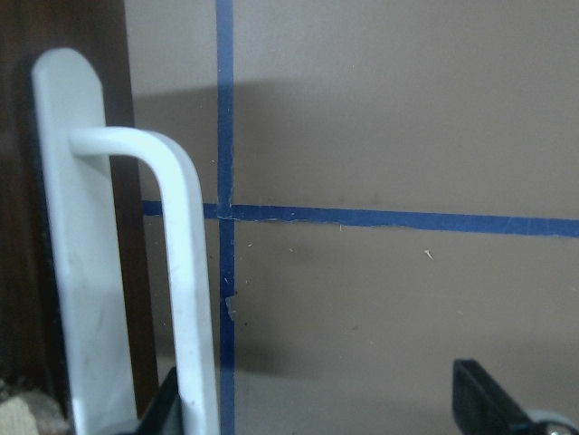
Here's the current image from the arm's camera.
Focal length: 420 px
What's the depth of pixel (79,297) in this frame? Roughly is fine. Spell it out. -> twelve centimetres
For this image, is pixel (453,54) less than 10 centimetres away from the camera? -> no
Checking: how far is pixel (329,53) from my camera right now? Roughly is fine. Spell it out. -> twenty-four centimetres
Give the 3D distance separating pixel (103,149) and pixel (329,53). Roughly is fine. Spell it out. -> sixteen centimetres
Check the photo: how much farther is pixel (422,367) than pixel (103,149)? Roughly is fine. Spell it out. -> fourteen centimetres
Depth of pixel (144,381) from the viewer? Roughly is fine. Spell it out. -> fifteen centimetres
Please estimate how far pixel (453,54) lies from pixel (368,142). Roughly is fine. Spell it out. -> six centimetres
